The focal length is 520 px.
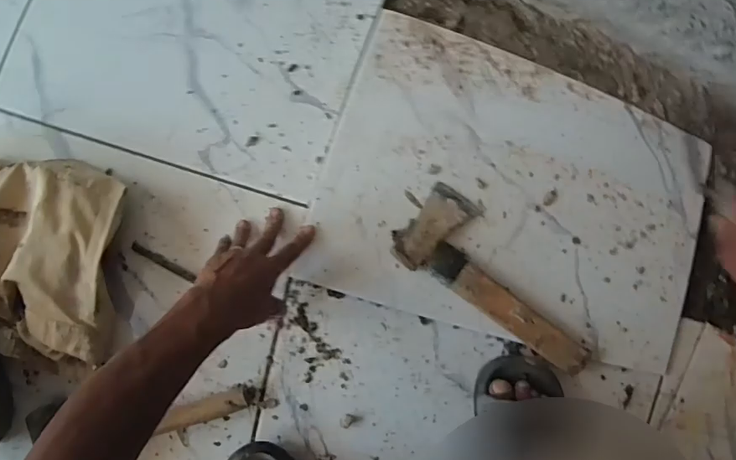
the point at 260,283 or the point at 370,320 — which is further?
the point at 370,320

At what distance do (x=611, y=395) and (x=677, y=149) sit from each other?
35.3 centimetres

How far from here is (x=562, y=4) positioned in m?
0.585

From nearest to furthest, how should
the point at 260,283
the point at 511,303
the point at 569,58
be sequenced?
the point at 260,283, the point at 511,303, the point at 569,58

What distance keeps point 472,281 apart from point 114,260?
423 mm

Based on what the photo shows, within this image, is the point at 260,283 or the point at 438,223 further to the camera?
the point at 438,223

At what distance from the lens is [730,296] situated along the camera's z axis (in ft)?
2.035

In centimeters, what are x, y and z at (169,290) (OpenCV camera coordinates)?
(-24.1, 7.1, 58.6)

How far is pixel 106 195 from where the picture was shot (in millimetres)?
526

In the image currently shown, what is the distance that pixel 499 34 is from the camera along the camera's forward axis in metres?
0.612

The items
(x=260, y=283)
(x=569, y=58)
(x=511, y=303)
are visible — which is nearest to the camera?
(x=260, y=283)

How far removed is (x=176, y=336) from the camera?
398 millimetres

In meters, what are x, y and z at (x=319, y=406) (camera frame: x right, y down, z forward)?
(-0.061, 0.206, 0.582)

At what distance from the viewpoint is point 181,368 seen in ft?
1.293

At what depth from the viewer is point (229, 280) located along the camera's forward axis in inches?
18.00

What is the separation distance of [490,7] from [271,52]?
286 mm

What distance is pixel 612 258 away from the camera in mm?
595

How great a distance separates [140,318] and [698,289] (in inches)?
29.62

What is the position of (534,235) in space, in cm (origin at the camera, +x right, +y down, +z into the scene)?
(19.7, 0.6, 59.1)

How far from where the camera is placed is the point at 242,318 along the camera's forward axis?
468 millimetres

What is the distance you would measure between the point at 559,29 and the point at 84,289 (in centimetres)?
66.9

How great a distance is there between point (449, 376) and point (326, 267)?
0.636ft
